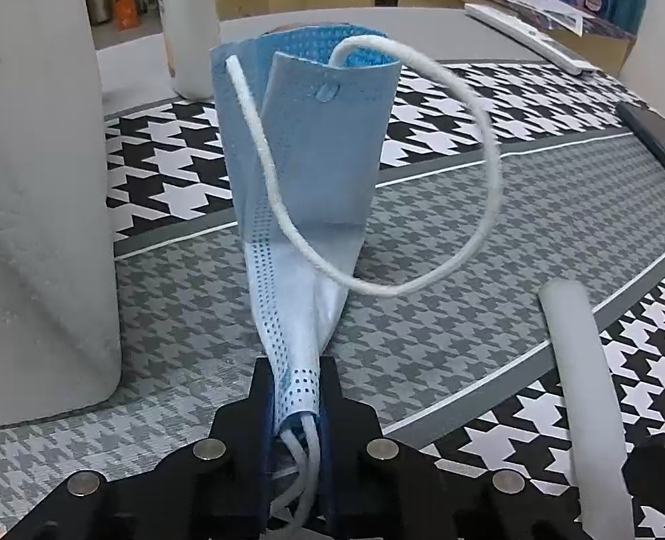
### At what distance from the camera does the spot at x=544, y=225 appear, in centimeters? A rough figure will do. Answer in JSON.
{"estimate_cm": 18}

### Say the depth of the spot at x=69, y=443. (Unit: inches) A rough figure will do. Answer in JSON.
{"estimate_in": 4}

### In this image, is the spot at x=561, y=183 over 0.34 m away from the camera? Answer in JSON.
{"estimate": false}

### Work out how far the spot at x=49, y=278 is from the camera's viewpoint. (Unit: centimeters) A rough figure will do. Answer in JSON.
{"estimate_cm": 7}

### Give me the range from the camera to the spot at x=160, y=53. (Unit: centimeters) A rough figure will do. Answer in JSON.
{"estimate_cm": 28}

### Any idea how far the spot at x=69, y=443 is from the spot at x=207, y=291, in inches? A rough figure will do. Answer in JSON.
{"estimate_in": 3}

